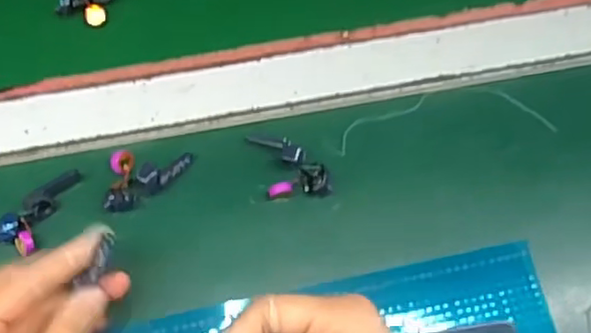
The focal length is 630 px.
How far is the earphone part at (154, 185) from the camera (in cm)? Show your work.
Opposite edges: (103, 207), (192, 153)
Actual size ≈ 5.6 cm
Apparent size = √((192 − 103)² + (207 − 153)²) = 104 px
Depth = focal length × actual size / apparent size = 630 × 5.6 / 104 = 33.9 cm
